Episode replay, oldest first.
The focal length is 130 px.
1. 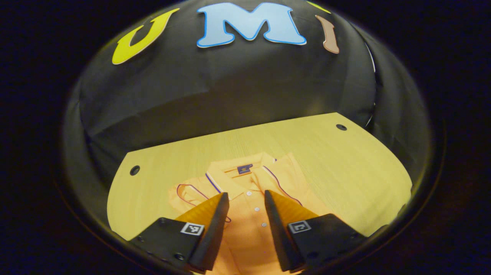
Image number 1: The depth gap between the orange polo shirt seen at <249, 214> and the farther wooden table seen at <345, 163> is 70 millimetres.
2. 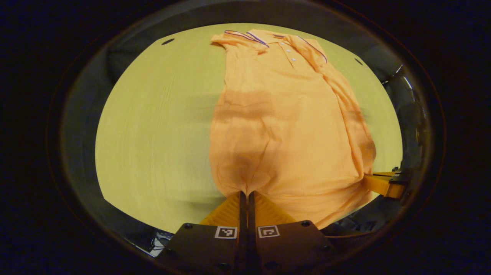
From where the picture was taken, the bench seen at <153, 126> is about 165 millimetres away.
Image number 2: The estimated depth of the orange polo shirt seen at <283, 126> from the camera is 162 millimetres.
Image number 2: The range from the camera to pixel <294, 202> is 143 millimetres.
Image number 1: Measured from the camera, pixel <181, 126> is 437 millimetres away.
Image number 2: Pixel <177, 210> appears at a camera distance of 136 millimetres.
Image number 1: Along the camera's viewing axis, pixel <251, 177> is 276 millimetres out.
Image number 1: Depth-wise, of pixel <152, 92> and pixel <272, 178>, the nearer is pixel <272, 178>.
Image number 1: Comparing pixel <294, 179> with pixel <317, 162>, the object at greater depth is pixel <317, 162>.
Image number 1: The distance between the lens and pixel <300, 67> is 373 millimetres.
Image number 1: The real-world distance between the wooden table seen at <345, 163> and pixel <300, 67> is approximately 430 millimetres.
